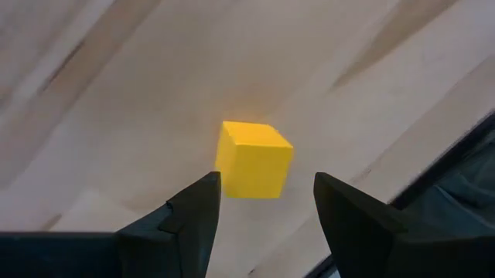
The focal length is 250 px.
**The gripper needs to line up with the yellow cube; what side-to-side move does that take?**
That's 0.7cm left.

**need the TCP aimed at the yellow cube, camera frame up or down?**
Up, toward the yellow cube.

